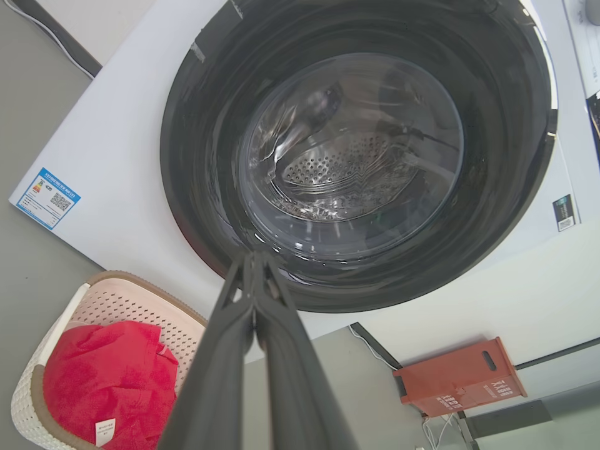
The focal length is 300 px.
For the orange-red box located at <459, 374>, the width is 26.0 cm.
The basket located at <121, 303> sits 46.9 cm from the camera.
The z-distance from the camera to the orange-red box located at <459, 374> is 127.7 cm.
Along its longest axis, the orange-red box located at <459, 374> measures 47.8 cm.
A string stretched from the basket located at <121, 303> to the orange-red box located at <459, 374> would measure 145.7 cm.
